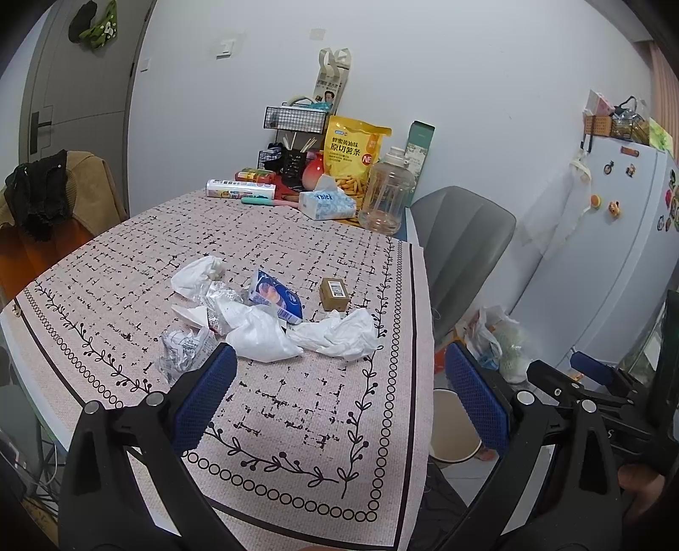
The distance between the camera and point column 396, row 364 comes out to 31 cm.
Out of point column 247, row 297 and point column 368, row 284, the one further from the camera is point column 368, row 284.
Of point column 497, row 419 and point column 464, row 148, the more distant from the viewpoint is point column 464, row 148.
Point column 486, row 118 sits 81 cm from the camera.
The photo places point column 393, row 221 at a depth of 68 cm.
